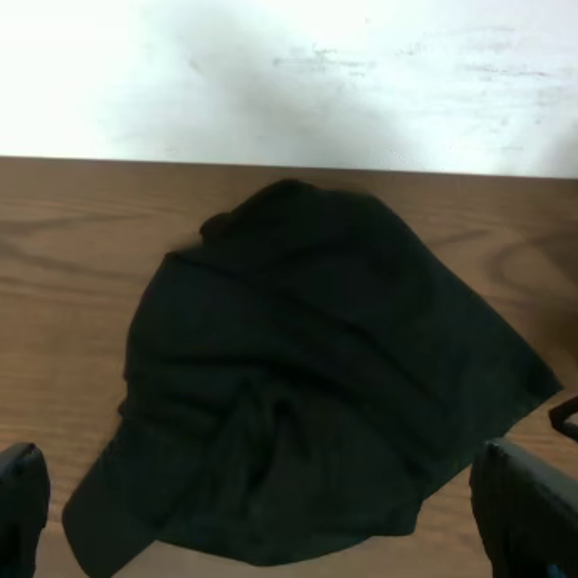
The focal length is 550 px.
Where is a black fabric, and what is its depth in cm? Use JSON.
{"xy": [330, 371], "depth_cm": 44.7}
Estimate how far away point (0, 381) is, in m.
0.48
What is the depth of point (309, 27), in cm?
41.0
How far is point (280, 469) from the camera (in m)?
0.40
